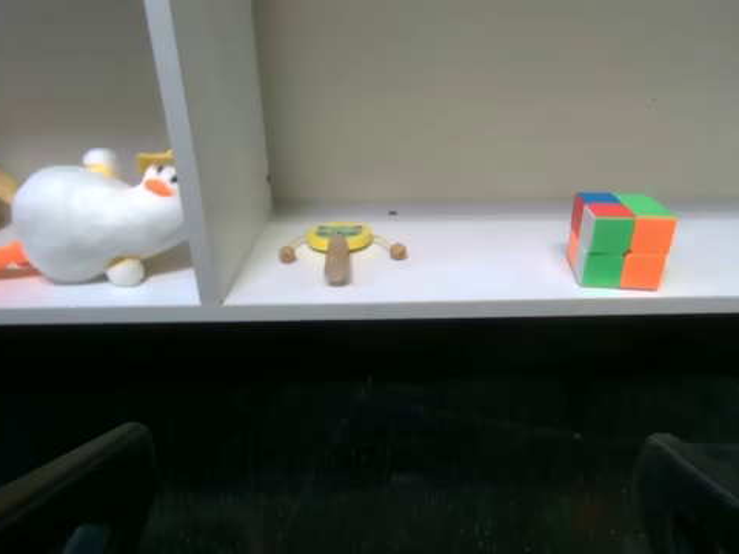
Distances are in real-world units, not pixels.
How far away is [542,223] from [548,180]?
0.074 metres

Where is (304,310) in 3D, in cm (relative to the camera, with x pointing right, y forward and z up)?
(-4.1, 32.3, -2.1)

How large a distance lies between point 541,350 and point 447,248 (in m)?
0.117

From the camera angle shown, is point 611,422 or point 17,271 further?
point 17,271

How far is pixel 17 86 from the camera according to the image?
44.3 cm

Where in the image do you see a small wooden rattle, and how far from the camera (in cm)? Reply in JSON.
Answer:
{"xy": [341, 245], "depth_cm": 37.8}

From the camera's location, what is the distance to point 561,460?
0.306 meters

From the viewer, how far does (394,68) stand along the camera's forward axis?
445 millimetres

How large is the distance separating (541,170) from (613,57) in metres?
0.113

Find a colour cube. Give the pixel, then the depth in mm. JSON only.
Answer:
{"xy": [619, 239], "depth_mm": 314}

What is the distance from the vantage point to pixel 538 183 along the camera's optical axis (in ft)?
1.603

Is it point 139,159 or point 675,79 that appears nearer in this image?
point 139,159

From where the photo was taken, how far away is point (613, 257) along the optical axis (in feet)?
1.052

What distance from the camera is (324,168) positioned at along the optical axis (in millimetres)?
488

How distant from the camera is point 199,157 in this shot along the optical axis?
0.951 feet

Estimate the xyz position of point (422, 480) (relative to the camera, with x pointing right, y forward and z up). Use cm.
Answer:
(3.2, 29.9, -12.2)

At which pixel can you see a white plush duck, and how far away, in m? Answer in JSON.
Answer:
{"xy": [82, 223], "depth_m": 0.329}

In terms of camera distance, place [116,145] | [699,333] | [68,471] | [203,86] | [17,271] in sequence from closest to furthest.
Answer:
[68,471] < [203,86] < [17,271] < [699,333] < [116,145]

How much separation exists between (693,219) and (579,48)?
0.605 feet

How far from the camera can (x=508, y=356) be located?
40.4cm
